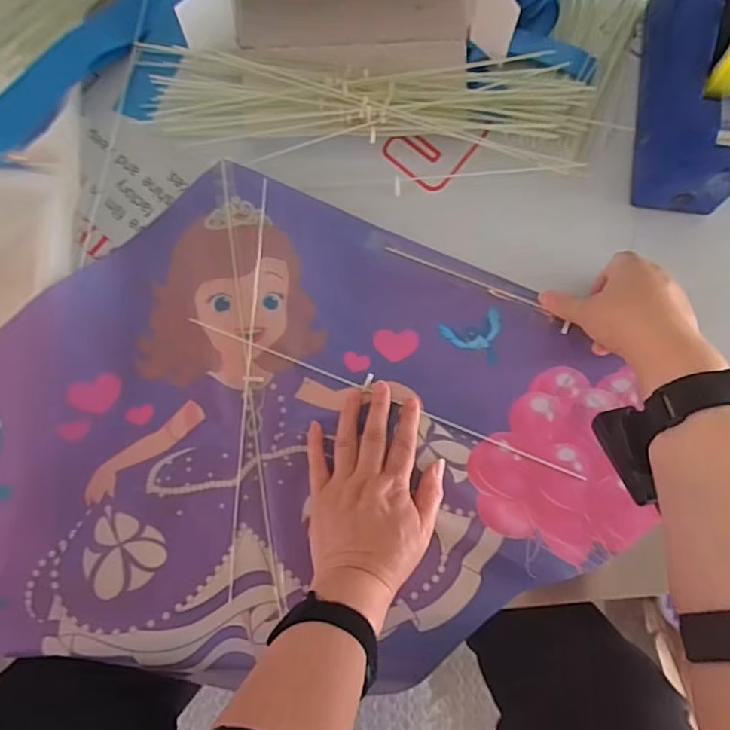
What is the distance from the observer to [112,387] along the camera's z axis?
470mm

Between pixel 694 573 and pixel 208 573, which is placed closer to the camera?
pixel 694 573

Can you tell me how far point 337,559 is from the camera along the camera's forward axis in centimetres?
41.4

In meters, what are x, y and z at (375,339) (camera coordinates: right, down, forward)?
(0.009, -0.021, 0.481)

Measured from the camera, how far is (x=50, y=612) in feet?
1.41

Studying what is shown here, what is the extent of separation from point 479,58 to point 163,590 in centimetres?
54.0

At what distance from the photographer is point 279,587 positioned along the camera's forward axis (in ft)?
1.44

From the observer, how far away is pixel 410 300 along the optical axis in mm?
486

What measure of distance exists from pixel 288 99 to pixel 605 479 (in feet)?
1.40

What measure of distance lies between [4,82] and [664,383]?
59.8cm

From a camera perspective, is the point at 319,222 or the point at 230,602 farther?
the point at 319,222

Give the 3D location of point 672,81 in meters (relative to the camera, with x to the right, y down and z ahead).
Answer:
(0.245, -0.225, 0.456)

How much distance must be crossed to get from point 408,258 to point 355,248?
4.8cm

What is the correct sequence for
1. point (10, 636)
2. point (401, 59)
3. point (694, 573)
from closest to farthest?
1. point (694, 573)
2. point (10, 636)
3. point (401, 59)

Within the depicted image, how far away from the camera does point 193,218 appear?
0.50 m

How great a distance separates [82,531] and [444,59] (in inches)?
20.45

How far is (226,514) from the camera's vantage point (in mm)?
453

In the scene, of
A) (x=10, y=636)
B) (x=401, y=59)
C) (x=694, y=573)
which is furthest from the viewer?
(x=401, y=59)

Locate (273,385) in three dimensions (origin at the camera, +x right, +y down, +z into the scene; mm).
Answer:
(-78, 18, 470)

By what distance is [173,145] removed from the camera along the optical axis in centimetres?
50.9

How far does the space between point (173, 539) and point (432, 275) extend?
316 millimetres

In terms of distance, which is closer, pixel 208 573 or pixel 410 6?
pixel 208 573

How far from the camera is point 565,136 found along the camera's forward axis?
507 millimetres
